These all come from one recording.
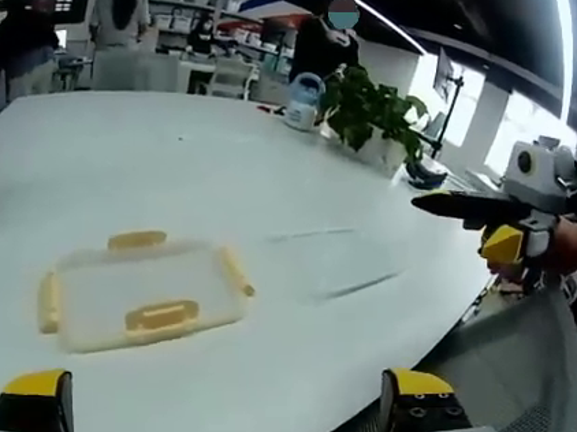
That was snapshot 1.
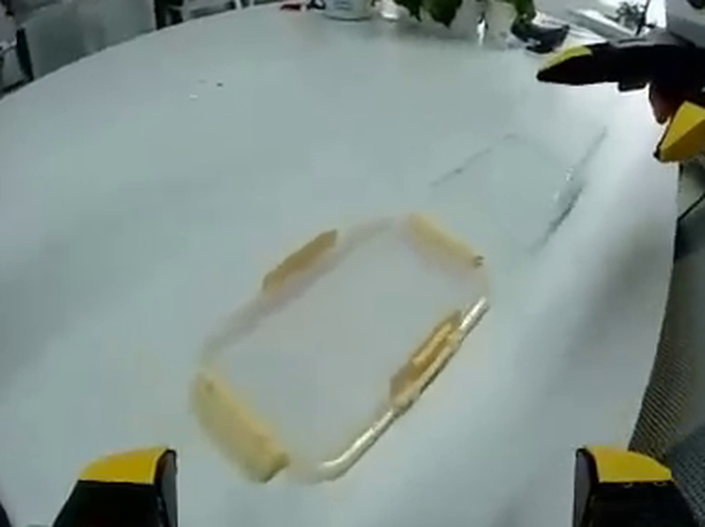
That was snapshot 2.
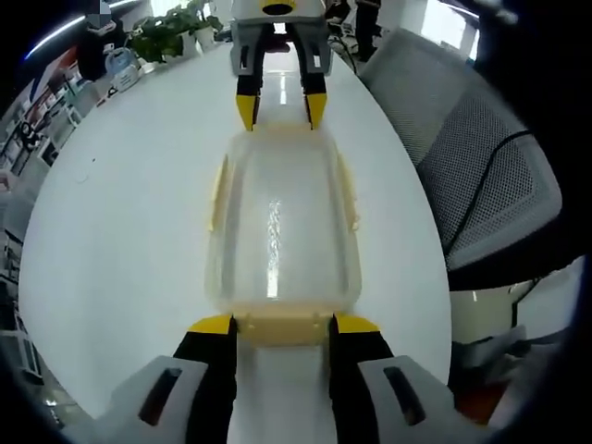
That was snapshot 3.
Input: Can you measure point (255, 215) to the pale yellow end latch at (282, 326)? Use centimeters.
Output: Roughly 8.3 cm
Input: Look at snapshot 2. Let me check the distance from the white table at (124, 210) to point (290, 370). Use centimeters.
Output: Roughly 21.9 cm
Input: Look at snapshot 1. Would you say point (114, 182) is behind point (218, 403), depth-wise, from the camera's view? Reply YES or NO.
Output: YES
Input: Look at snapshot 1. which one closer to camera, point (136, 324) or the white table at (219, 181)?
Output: Point (136, 324)
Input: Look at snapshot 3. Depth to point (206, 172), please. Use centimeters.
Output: Roughly 20.6 cm
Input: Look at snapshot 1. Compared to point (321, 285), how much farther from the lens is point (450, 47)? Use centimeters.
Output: Roughly 437.0 cm
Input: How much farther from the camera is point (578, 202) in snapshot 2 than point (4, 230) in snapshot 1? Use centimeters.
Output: 12.6 cm
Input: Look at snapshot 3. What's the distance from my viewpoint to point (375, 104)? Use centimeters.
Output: Roughly 27.1 cm
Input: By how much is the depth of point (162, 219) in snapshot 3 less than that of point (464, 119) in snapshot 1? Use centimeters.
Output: 477.5 cm
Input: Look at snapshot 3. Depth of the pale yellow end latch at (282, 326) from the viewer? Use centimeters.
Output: Roughly 10.8 cm
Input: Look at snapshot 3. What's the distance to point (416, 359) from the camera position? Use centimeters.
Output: Roughly 11.9 cm
